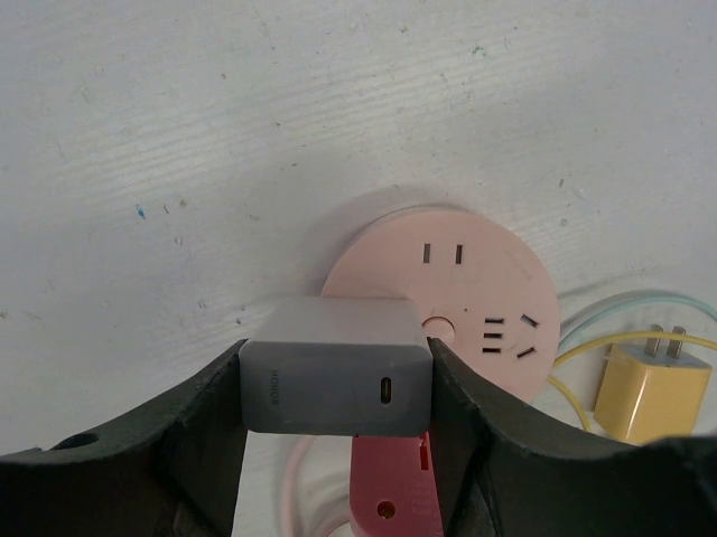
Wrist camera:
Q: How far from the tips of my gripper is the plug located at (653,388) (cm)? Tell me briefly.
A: 15.7 cm away.
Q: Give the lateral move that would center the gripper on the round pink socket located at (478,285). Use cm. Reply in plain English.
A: Roughly 5.4 cm to the right for the round pink socket.
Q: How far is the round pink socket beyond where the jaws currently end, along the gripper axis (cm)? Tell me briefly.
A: It's 3.1 cm.
